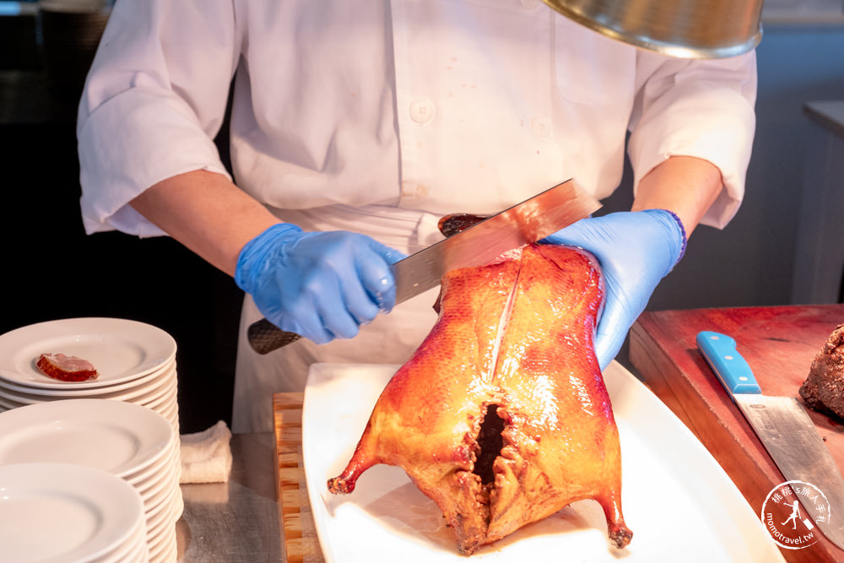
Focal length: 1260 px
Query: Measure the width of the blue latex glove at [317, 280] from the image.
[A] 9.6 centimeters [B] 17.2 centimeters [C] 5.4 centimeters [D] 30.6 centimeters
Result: A
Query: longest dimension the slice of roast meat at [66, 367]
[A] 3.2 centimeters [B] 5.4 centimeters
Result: B
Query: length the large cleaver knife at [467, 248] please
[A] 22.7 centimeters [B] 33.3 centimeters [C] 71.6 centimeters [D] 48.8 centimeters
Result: B
